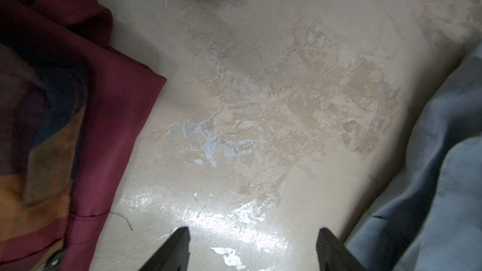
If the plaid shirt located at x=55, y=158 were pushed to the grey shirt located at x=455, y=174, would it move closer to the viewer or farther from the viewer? Farther.
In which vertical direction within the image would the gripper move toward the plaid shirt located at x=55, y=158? Up.
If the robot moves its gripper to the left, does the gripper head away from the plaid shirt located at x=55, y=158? No.
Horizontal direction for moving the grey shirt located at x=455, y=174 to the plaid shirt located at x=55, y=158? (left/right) Left.
